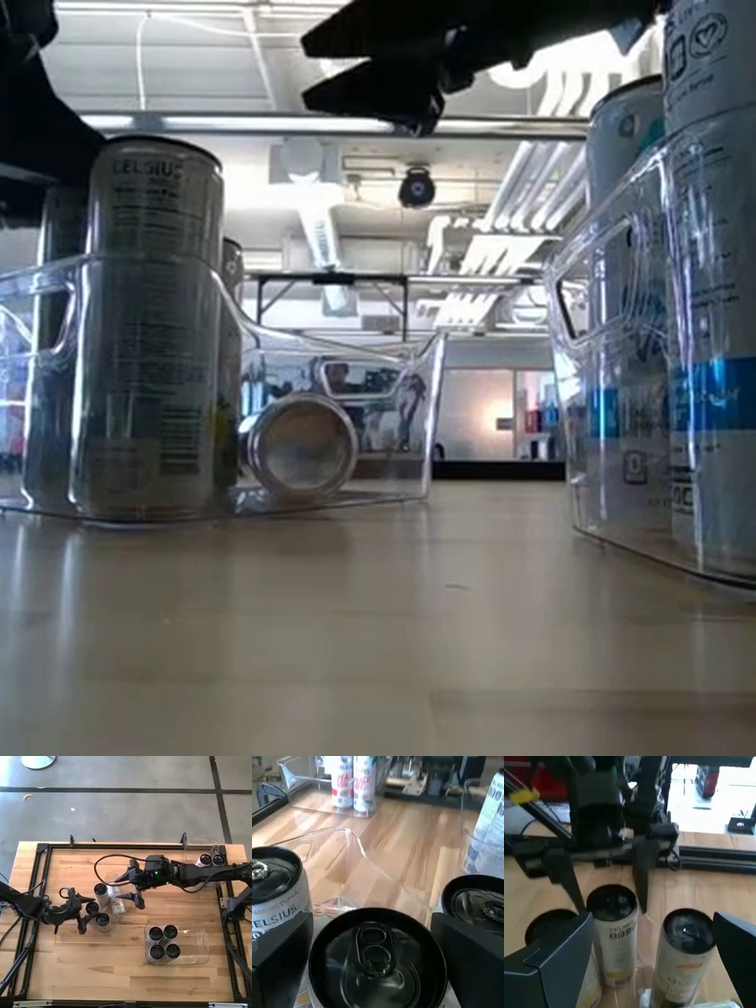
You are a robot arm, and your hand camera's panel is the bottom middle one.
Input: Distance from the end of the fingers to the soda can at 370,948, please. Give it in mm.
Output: 12 mm
